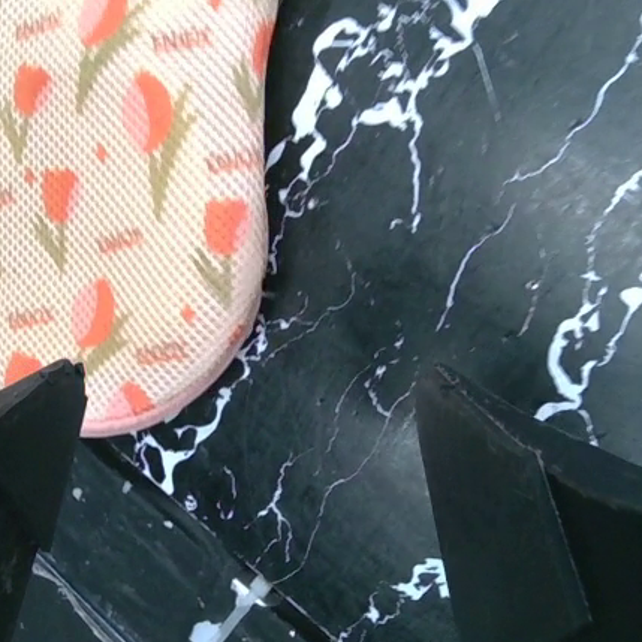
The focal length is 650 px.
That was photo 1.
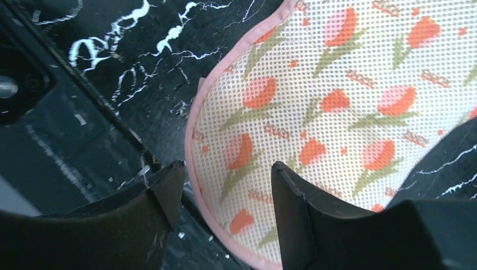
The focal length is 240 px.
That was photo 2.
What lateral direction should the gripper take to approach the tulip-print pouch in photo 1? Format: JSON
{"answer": "left"}
